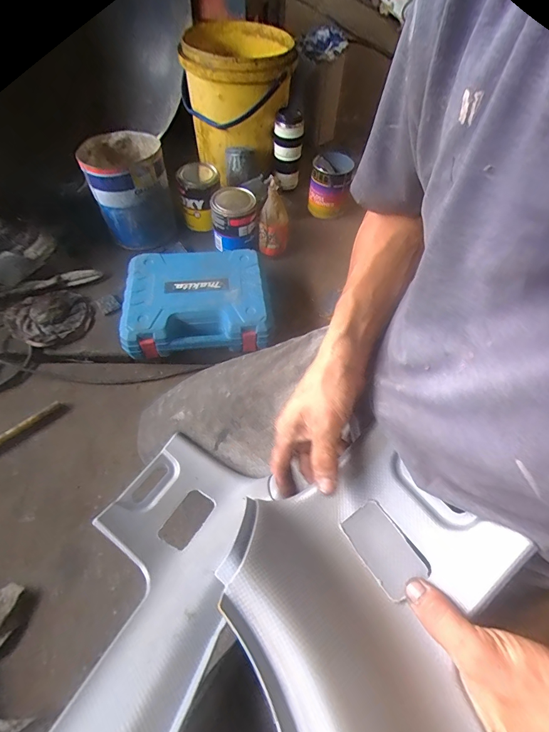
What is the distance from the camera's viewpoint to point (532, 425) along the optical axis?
0.20m

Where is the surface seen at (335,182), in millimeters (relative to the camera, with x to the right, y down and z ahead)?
(155, -465, 941)

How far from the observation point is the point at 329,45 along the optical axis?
3.286 feet

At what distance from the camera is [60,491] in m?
0.58

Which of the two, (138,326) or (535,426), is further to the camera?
(138,326)

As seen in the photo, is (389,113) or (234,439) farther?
(234,439)

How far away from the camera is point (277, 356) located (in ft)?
1.56

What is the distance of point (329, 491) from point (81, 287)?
0.74 metres

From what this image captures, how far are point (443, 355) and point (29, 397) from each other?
26.97 inches

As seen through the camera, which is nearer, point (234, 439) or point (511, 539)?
point (511, 539)

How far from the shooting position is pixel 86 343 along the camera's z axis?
2.422 feet

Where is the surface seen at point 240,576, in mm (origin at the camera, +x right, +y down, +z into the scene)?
(-24, 147, 259)

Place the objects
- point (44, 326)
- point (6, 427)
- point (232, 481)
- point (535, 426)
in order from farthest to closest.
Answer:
point (44, 326) → point (6, 427) → point (232, 481) → point (535, 426)

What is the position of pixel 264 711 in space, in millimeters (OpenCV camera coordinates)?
(-7, 254, 272)

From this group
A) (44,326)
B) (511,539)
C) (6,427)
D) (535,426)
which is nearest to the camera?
(535,426)

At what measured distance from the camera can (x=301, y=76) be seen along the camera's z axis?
99.4cm

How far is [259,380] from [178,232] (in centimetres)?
64.7

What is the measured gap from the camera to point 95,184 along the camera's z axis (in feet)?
2.48

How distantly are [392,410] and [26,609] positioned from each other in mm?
542

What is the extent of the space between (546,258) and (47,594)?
0.66m

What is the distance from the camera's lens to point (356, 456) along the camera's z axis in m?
0.34

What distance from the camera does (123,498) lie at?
43.9cm

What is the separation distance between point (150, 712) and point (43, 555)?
382mm
